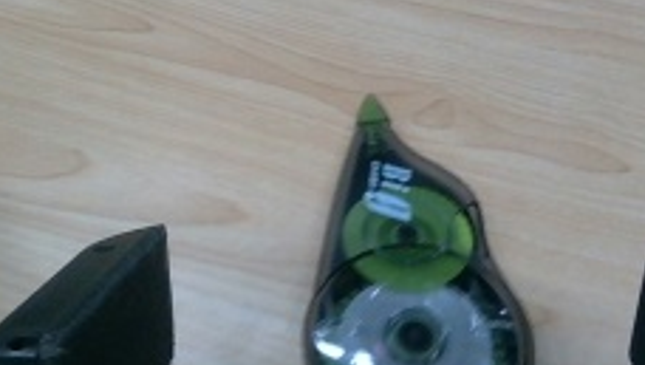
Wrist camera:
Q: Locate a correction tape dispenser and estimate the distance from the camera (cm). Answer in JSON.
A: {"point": [414, 309], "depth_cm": 13.1}
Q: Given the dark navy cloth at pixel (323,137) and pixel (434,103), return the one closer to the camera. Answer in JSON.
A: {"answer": null}
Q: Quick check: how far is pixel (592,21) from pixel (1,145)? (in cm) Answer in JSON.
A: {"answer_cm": 20.1}
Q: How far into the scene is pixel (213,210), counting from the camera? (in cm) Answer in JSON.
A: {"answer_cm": 16.9}
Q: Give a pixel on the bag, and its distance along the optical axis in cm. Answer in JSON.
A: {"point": null, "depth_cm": null}
